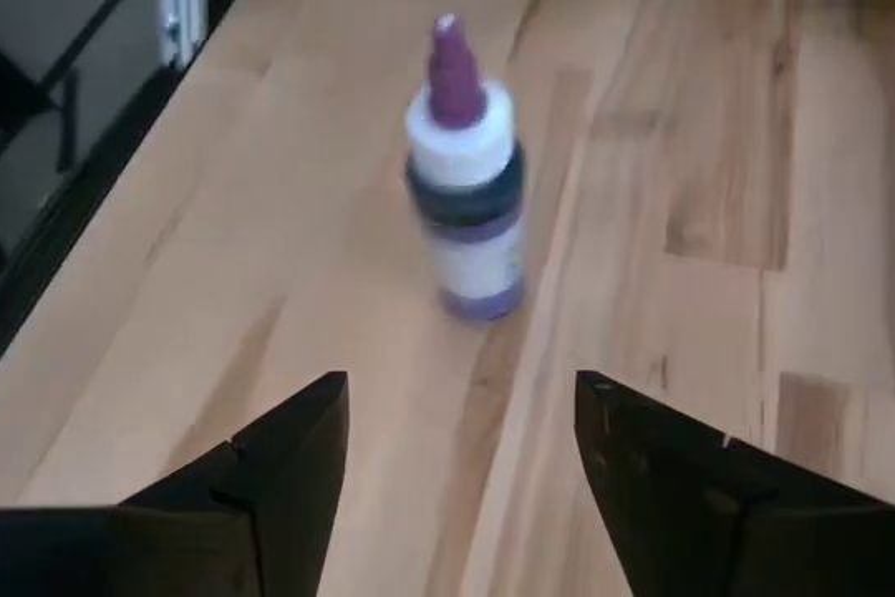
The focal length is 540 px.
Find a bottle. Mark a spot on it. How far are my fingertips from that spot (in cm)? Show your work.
Where the fingertips would meet: at (469, 392), depth: about 10.9 cm
Bottle: at (464, 173), depth: about 13.9 cm
Forward = object depth - fingertip depth = 13.9 - 10.9 = 3.0 cm
Right of the fingertips: about 0.2 cm
Down from the fingertips: about -5.1 cm
Straight-line distance = sqrt(forward^2 + right^2 + down^2) = sqrt(3.0^2 + 0.2^2 + (-5.1)^2) = 5.9 cm
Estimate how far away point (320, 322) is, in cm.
22.7
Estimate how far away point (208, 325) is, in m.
0.236
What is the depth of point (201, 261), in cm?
25.3
